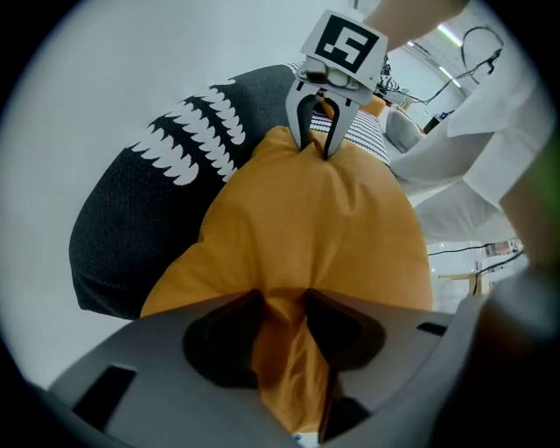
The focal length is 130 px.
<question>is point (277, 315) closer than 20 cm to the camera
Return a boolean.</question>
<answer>true</answer>
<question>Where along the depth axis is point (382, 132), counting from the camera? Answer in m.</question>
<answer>Depth: 1.392 m.</answer>
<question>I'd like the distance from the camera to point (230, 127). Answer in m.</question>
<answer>Depth: 0.208 m.</answer>
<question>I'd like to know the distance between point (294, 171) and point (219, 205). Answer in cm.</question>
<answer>Close to 10.5 cm.</answer>
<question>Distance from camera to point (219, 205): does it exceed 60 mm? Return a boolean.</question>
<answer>true</answer>
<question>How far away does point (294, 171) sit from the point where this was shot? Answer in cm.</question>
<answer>It's roughly 17.0 cm from the lens.</answer>
